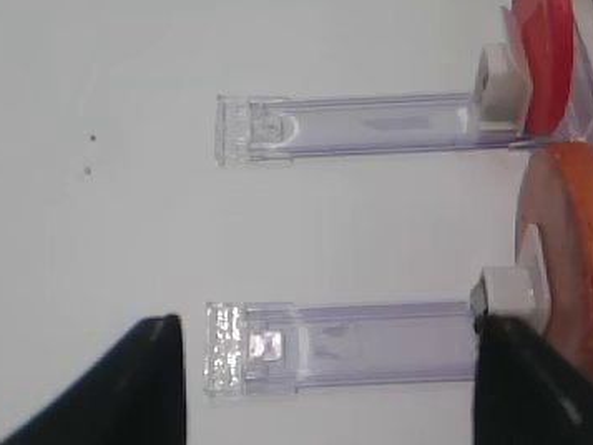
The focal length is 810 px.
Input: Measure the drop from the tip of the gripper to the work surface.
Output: 19.9 cm
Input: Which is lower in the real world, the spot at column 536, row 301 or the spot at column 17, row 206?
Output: the spot at column 17, row 206
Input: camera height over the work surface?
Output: 31.4 cm
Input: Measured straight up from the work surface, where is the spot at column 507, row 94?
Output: 2.9 cm
